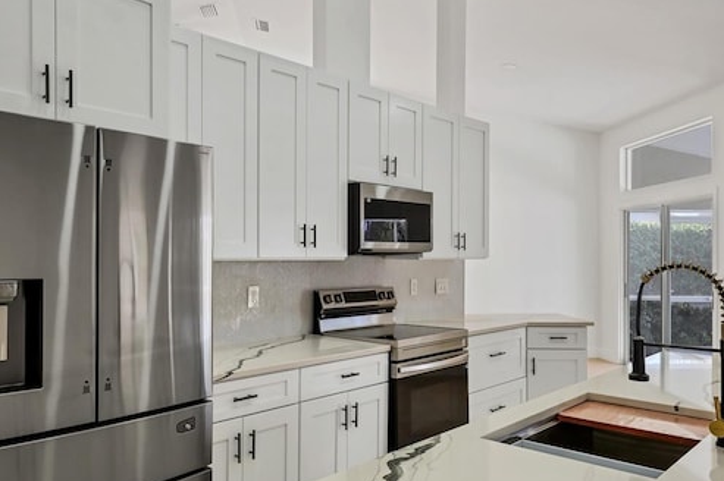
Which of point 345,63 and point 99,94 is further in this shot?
point 345,63

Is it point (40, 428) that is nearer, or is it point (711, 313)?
point (40, 428)

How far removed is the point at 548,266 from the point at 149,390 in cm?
669

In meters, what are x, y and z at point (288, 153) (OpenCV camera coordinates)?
(-0.37, -0.43, 2.96)

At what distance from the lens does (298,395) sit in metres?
2.57

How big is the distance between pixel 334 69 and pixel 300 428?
197cm

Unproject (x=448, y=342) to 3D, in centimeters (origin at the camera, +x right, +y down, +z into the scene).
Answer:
(49, 58, 342)

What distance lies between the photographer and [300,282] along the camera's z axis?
11.2 feet

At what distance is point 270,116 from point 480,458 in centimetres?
200

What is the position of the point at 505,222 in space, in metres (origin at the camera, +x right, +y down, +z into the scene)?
(1.74, -0.22, 7.41)

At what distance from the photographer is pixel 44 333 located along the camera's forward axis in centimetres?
162

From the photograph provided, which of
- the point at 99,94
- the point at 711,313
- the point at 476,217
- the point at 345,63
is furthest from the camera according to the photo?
the point at 711,313

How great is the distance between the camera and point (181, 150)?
1982 mm

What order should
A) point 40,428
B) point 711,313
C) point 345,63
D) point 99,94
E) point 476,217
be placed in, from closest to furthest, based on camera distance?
1. point 40,428
2. point 99,94
3. point 345,63
4. point 476,217
5. point 711,313

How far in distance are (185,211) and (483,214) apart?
2.80 metres

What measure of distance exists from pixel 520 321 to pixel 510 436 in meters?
2.63

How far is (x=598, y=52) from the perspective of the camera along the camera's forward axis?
205 inches

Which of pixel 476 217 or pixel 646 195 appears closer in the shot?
pixel 476 217

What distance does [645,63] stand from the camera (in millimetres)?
5528

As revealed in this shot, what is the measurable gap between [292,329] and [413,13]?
103 inches

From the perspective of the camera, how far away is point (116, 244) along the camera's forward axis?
179 centimetres

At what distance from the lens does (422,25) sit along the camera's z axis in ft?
15.6

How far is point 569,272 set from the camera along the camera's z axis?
8013mm
